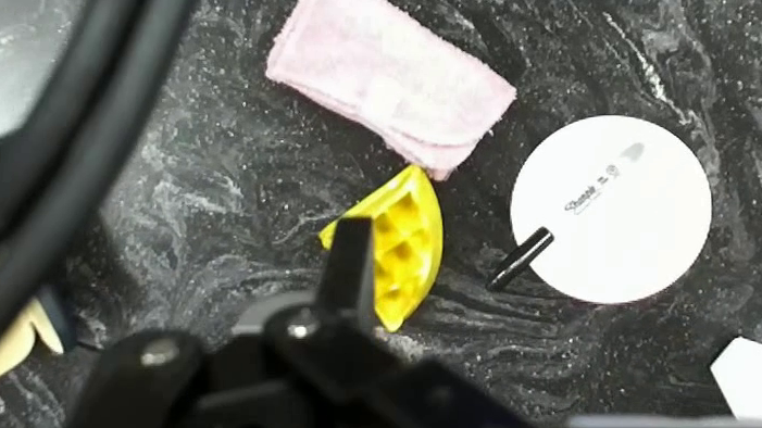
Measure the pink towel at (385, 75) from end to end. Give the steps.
Physical size ≈ 14.1 cm
Opposite edges: (290, 17), (484, 135)
Apparent size = √((484 − 290)² + (135 − 17)²) = 227 px
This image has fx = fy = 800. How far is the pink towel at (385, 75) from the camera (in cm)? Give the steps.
Distance from the camera = focal length × physical size / apparent size = 800 × 14.1 / 227 = 49.7 cm
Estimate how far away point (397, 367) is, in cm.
9.8
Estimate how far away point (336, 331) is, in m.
0.11
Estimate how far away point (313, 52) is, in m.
0.50
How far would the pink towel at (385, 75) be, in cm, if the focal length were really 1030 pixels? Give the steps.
Distance from the camera = focal length × physical size / apparent size = 1030 × 14.1 / 227 = 64.0 cm
